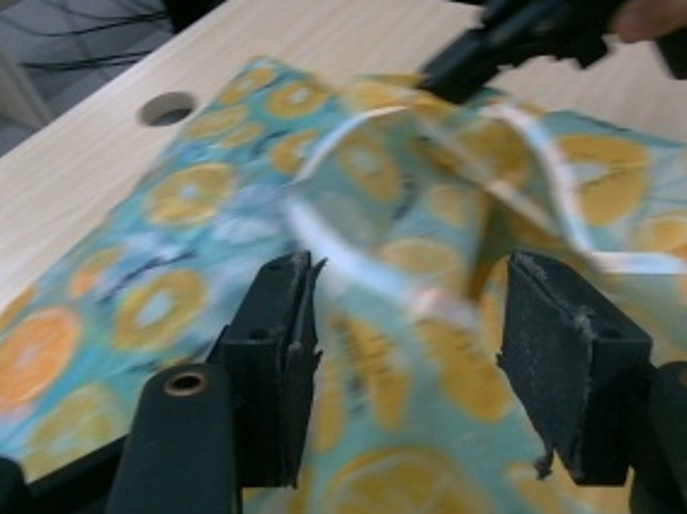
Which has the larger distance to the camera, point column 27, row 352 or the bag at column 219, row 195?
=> the bag at column 219, row 195
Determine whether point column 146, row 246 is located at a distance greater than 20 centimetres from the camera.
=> yes
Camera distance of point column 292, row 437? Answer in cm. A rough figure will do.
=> 8 centimetres
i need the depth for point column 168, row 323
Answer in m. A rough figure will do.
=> 0.24 metres
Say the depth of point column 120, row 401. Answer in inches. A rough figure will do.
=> 9 inches
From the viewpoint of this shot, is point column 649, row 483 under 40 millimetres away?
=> no
